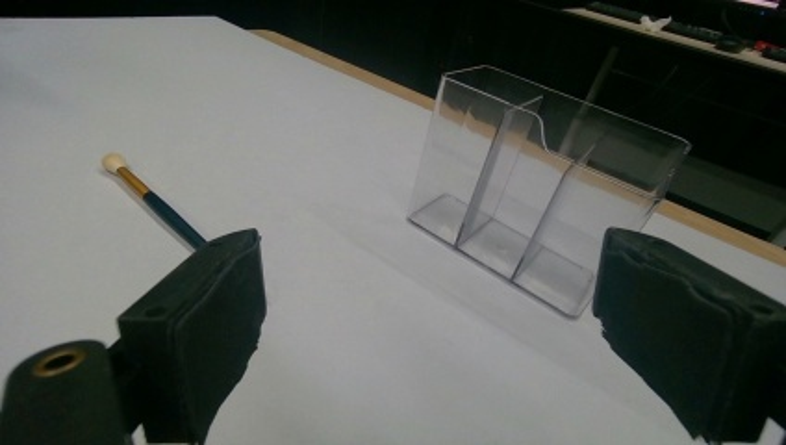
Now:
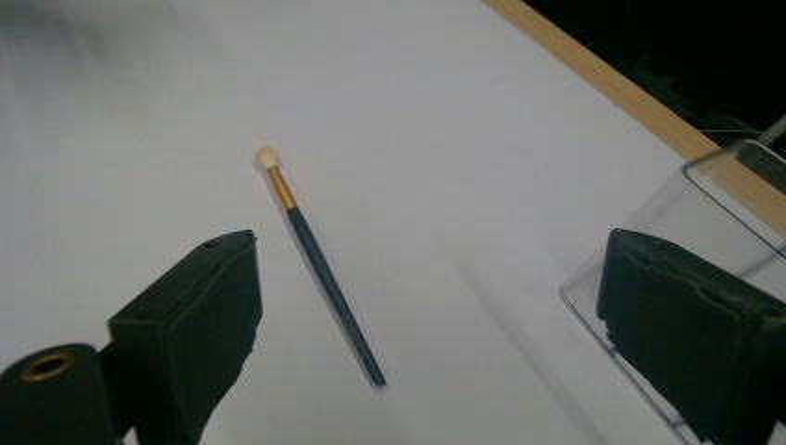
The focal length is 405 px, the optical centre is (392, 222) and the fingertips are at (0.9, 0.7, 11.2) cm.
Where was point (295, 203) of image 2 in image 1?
[150, 188]
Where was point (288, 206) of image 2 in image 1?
[143, 193]
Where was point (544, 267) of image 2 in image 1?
[389, 206]
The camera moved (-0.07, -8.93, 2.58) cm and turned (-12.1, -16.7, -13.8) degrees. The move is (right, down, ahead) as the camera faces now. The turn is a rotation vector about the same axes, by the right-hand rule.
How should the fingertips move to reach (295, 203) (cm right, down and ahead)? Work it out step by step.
Match in image 1: (150, 188)
Lens distortion: small
With the camera's turn undone = (150, 188) rotated by (12.1, 16.7, 13.8) degrees = (305, 68)
Disparity in y = 68 - 203 = -135 px
Pixels from centre = 68 - 222 = -154 px
Depth = (focal length * move down - pixels from centre * move ahead) / disparity = (405 * (-8.93) - (-154) * 2.58) / (-135) = (-3616.65 - (-397.32)) / (-135) = -3219.33 / (-135) = 23.8 cm
Right of the camera = (x - centre x) * depth / focal length = (295 - 392) * 23.8 / 405 = -5.7 cm
Down from the camera = (y - centre y) * depth / focal length = (203 - 222) * 23.8 / 405 = -1.1 cm
From the fingertips = (right, down, depth) - fingertips = (-5.7, -1.1, 23.8) - (0.9, 0.7, 11.2) = (-6.6, -1.8, 12.6) cm
Between the fingers? no
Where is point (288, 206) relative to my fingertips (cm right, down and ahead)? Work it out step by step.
Match in image 1: (143, 193)
Lens distortion: small
With the camera's turn undone = (143, 193) rotated by (12.1, 16.7, 13.8) degrees = (298, 72)
Disparity in y = 72 - 206 = -134 px
Pixels from centre = 72 - 222 = -150 px
Depth = (focal length * move down - pixels from centre * move ahead) / disparity = (405 * (-8.93) - (-150) * 2.58) / (-134) = (-3616.65 - (-387)) / (-134) = -3229.65 / (-134) = 24.1 cm
Right of the camera = (x - centre x) * depth / focal length = (288 - 392) * 24.1 / 405 = -6.2 cm
Down from the camera = (y - centre y) * depth / focal length = (206 - 222) * 24.1 / 405 = -1.0 cm
From the fingertips = (right, down, depth) - fingertips = (-6.2, -1.0, 24.1) - (0.9, 0.7, 11.2) = (-7.1, -1.7, 12.9) cm
Between the fingers? no
